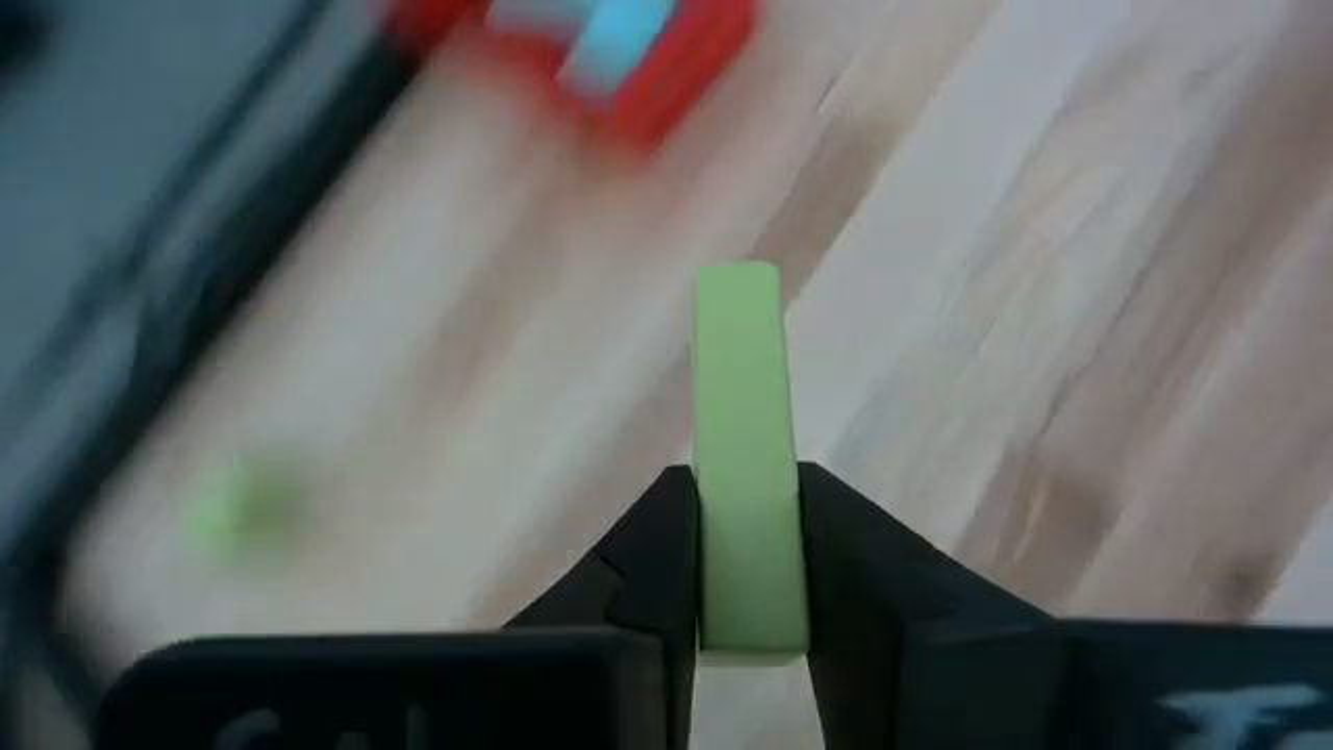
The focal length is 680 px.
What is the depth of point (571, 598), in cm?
6.5
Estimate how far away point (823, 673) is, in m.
0.08
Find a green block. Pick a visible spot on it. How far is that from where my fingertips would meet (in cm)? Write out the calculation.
Where the fingertips would meet: at (735, 499), depth ≈ 11.0 cm
Green block: at (752, 621), depth ≈ 8.3 cm
Forward = object depth − fingertip depth = 8.3 − 11.0 = -2.7 cm
Right of the fingertips ≈ 0.0 cm
Down from the fingertips ≈ 1.1 cm
Straight-line distance = √(forward² + right² + down²) = √((-2.7)² + 0.0² + 1.1²) = 2.9 cm
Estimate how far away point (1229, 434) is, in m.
0.22
